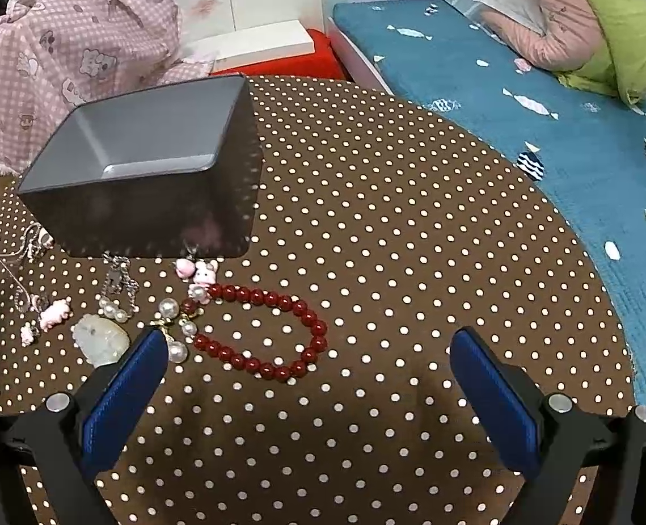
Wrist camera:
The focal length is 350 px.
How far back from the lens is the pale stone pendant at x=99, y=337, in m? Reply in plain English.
The pale stone pendant at x=99, y=337 is at a depth of 0.164m.

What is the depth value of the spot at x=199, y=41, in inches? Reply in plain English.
The z-distance from the camera to the spot at x=199, y=41 is 44.8in.

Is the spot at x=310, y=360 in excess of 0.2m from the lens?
No

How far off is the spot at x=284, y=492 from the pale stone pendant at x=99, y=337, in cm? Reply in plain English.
The pale stone pendant at x=99, y=337 and the spot at x=284, y=492 sit about 12.7cm from each other.

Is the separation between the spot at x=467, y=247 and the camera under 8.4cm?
No

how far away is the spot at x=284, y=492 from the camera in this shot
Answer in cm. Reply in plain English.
The camera sees the spot at x=284, y=492 at a depth of 12.9cm.

